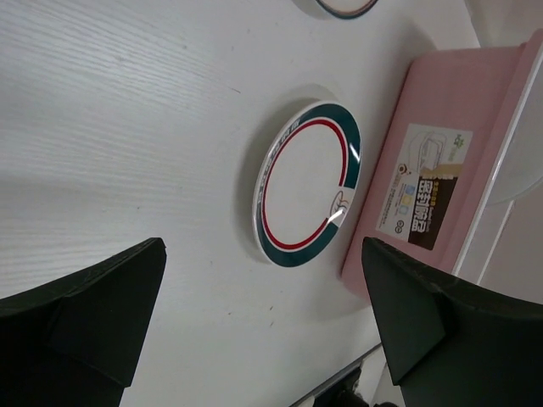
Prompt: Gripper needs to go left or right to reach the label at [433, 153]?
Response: right

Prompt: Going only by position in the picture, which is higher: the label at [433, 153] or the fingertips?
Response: the label at [433, 153]

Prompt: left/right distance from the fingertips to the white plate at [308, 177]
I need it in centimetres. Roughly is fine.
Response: 4 cm right

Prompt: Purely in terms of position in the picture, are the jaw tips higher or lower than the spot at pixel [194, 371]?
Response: higher

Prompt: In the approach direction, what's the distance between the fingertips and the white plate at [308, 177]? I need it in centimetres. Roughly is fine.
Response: 17 cm

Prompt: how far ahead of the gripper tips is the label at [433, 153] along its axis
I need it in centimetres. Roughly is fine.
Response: 23 cm

